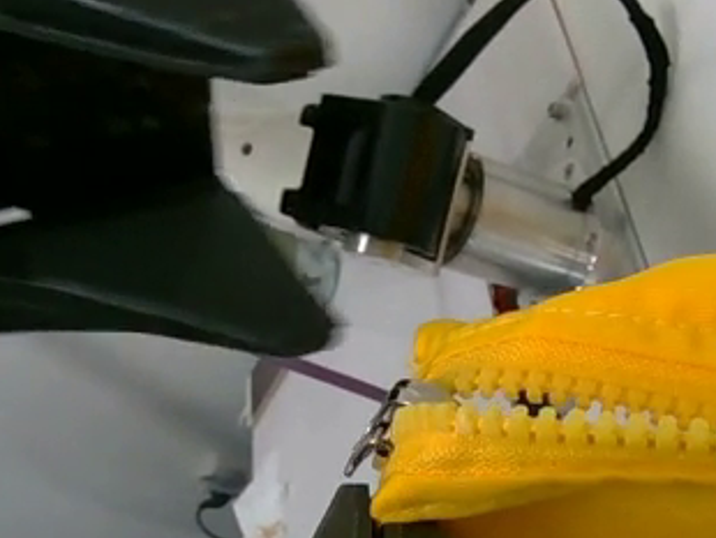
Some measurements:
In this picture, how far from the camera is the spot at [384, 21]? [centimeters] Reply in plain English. Seen from the camera, the spot at [384, 21] lies at a depth of 82.7 centimeters.
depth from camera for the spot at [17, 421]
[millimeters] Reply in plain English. The spot at [17, 421] has a depth from the camera of 1240 millimeters.
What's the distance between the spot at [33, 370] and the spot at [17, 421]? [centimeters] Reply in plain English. Going straight from the spot at [33, 370] to the spot at [17, 421] covers 11.1 centimeters.
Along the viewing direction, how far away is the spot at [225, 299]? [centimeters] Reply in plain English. From the lens, the spot at [225, 299] is about 18.9 centimeters away.
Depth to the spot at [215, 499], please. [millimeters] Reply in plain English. Along the camera's viewing axis, the spot at [215, 499] is 1355 millimeters out.
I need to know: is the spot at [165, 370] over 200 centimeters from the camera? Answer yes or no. no
